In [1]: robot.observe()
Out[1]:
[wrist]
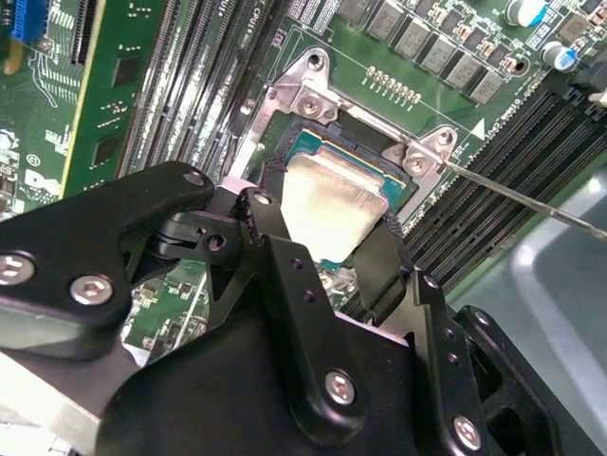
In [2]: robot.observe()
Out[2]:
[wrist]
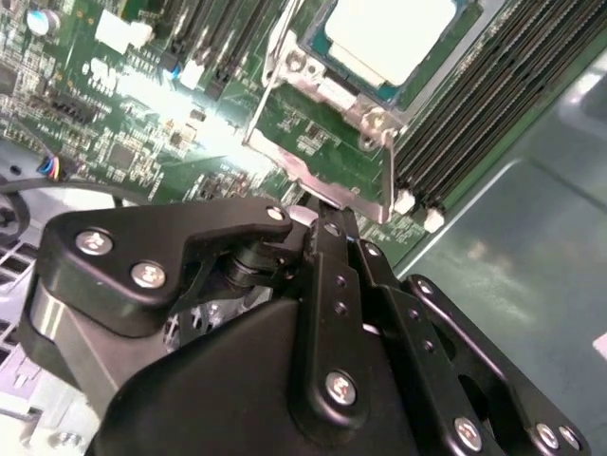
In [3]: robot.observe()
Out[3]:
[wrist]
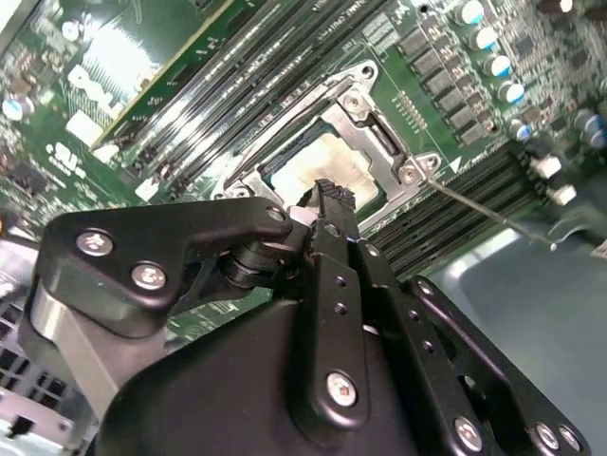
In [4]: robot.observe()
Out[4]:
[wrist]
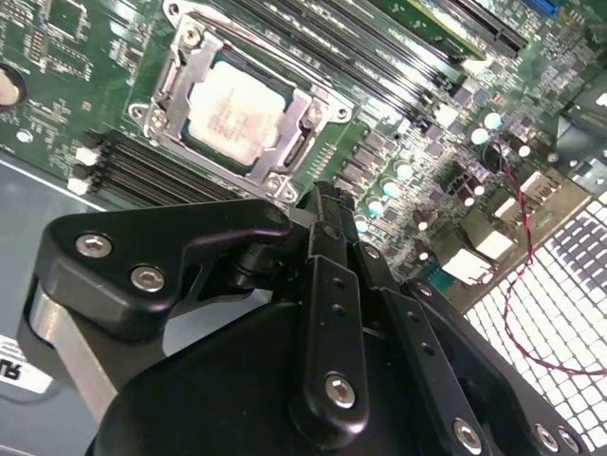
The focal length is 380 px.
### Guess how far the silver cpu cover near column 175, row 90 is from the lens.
18.8 centimetres

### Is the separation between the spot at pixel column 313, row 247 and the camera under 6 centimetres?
no

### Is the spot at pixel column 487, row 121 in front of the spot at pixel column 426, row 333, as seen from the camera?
no

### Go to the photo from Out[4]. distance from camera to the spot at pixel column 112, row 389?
5.9 centimetres

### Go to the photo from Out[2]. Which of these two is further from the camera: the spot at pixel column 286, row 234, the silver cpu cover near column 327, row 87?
the silver cpu cover near column 327, row 87

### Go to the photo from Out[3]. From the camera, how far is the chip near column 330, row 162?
17.9 centimetres

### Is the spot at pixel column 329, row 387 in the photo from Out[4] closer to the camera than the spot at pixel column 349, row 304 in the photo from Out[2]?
yes

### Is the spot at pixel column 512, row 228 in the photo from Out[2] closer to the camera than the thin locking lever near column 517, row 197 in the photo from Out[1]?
no

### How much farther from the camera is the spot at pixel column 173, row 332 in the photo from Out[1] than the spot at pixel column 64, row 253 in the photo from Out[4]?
14.9 centimetres

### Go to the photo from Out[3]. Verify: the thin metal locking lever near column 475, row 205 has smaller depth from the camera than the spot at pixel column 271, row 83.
no

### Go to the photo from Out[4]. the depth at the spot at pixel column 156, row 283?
6.9 centimetres

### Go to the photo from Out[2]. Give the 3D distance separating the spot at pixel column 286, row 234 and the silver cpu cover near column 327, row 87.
8.7 centimetres

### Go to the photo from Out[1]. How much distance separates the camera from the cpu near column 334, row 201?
14.3 centimetres

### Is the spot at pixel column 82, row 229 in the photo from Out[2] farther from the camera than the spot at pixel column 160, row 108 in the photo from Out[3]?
no

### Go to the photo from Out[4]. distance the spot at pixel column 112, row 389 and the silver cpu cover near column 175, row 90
16.3 centimetres

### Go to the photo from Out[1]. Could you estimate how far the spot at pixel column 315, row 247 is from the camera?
15.6 centimetres

